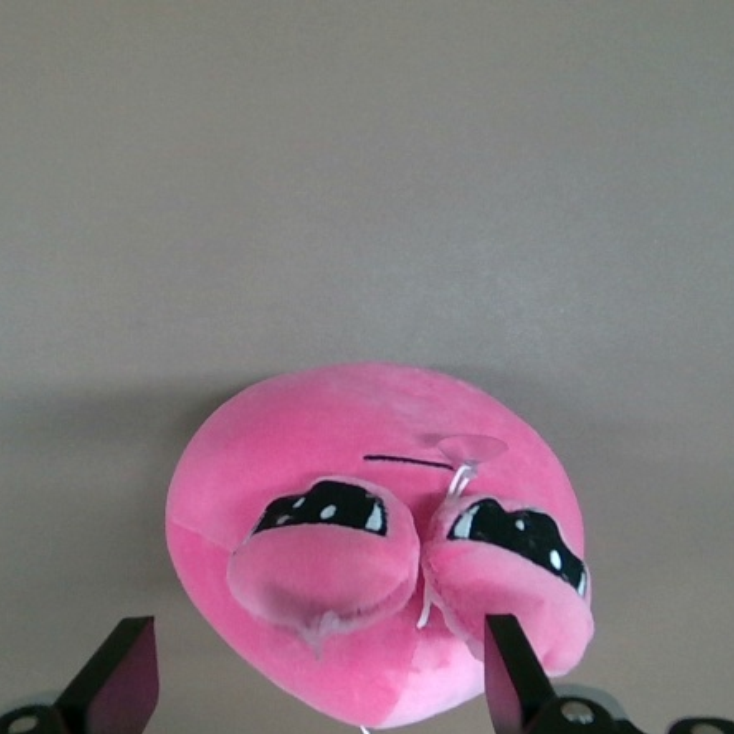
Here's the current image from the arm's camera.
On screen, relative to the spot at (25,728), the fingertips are higher.
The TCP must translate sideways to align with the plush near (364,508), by 0.5 inches right.
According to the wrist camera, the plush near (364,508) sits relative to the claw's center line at 0.9 inches up.
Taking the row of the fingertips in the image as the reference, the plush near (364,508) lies above it.
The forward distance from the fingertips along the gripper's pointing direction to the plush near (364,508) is 1.4 inches.
